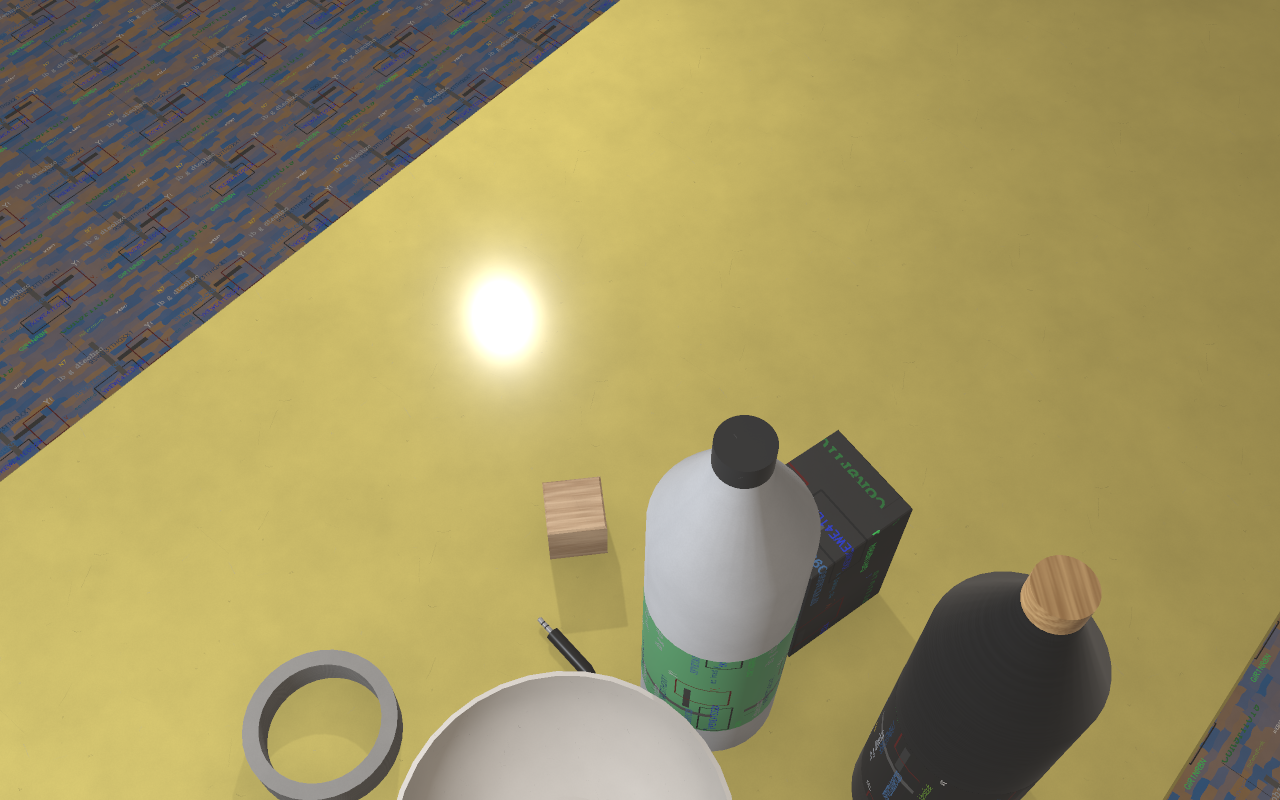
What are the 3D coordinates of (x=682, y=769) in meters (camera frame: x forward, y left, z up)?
(0.778, -0.026, -0.224)

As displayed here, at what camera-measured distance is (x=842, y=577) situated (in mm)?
788

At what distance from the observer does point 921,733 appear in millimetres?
640

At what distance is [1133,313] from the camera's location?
101.0 centimetres

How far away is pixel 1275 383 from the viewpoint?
0.976m

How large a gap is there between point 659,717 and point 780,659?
96 millimetres

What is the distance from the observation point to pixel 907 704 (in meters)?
0.649

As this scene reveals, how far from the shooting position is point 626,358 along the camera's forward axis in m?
0.981

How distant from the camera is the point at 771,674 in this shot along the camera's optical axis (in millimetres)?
735

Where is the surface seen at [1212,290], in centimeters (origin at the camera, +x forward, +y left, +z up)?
(102.3, -45.6, 8.7)

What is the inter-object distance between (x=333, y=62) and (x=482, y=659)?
190.8 cm

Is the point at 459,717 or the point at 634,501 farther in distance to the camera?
the point at 634,501

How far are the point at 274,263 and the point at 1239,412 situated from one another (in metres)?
1.685

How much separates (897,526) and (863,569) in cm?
4.2

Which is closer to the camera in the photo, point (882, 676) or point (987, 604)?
point (987, 604)

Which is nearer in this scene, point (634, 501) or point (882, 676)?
point (882, 676)

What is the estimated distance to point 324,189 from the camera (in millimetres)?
2321
